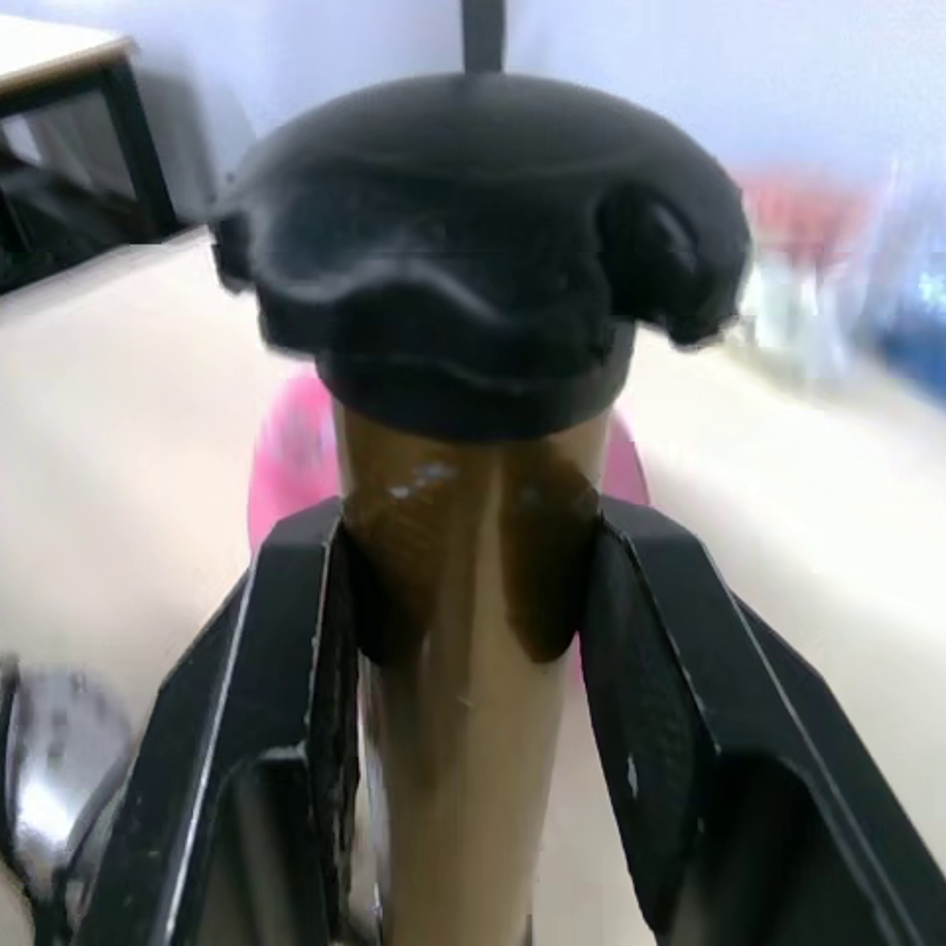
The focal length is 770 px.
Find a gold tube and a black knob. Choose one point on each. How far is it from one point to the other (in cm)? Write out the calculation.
Gold tube: pixel (472, 533), depth ≈ 7.3 cm
Black knob: pixel (464, 241), depth ≈ 5.8 cm
Gap across the image ≈ 2.4 cm
Depth gap = 7.3 - 5.8 = 1.5 cm
Total distance = sqrt(gap across the image^2 + depth gap^2) = sqrt(2.4^2 + 1.5^2) = 2.8 cm
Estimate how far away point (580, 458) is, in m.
0.072
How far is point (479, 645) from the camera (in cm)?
8.3
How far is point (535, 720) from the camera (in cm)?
9.4
